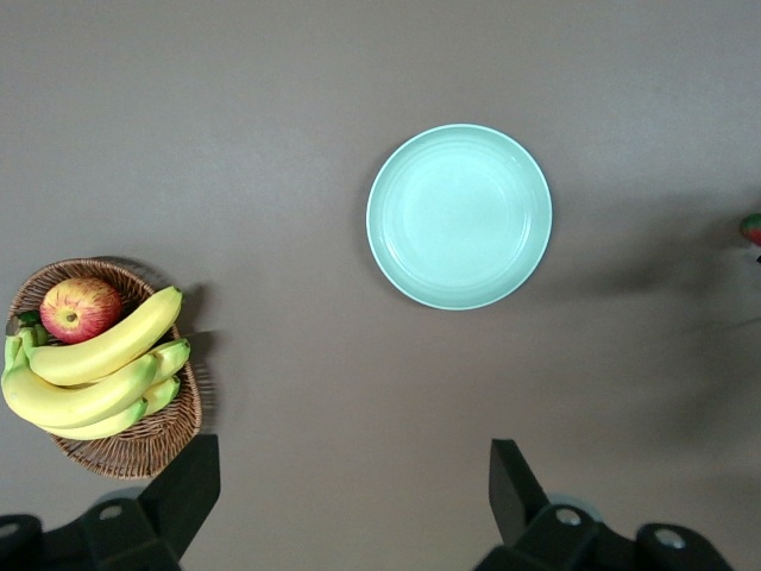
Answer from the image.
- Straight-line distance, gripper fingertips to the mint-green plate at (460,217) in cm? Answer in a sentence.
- From the fingertips, the distance to the mint-green plate at (460,217) comes to 38.9 cm.
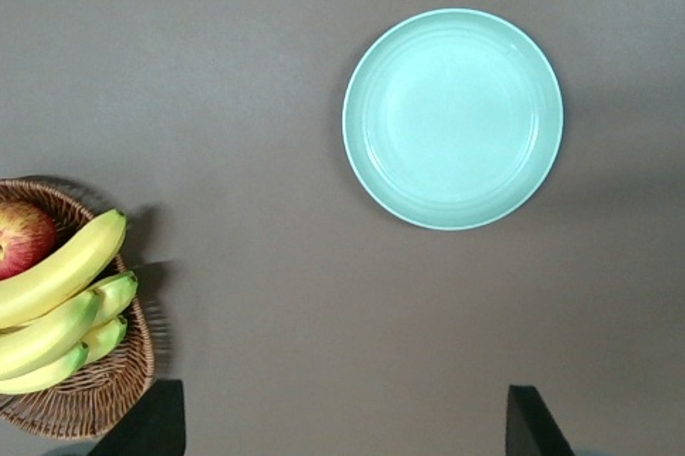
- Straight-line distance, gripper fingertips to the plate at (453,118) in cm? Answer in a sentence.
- From the fingertips, the distance to the plate comes to 38.6 cm.
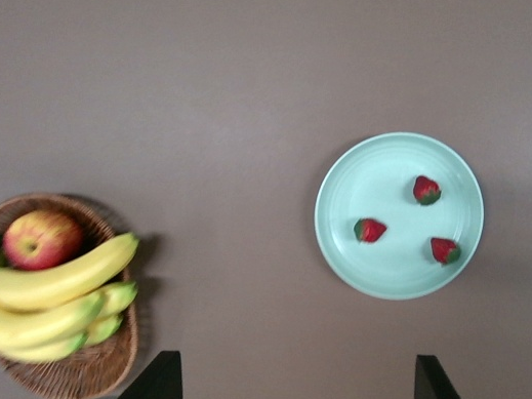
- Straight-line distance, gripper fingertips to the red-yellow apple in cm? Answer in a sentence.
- From the fingertips, the distance to the red-yellow apple comes to 42.9 cm.
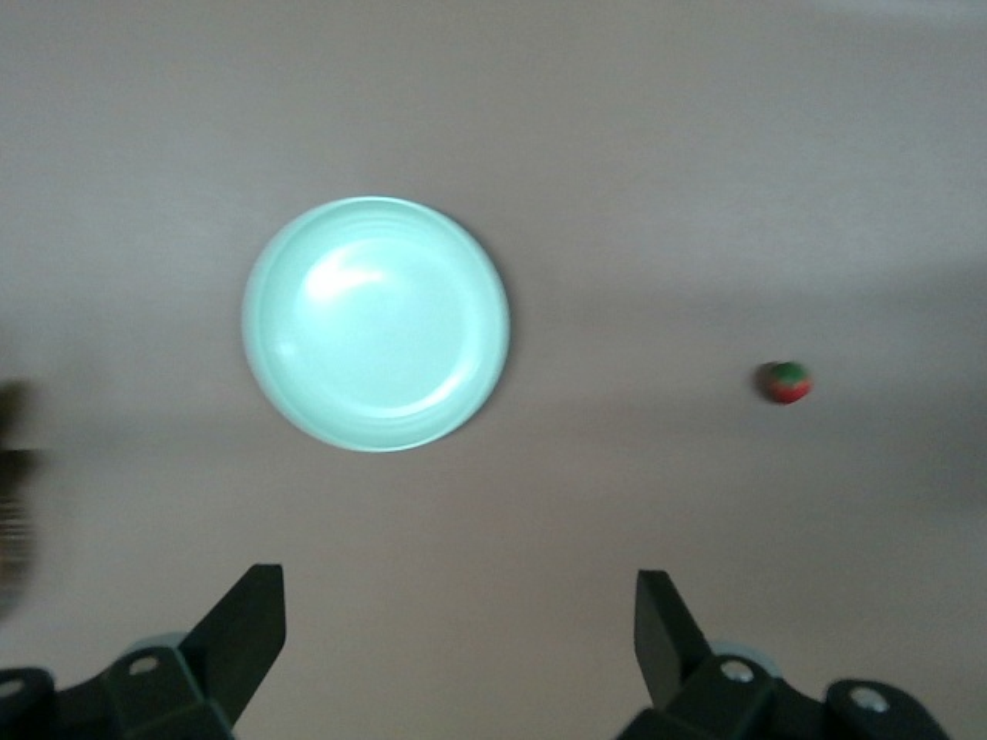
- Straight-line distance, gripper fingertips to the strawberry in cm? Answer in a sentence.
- From the fingertips, the distance to the strawberry comes to 41.3 cm.
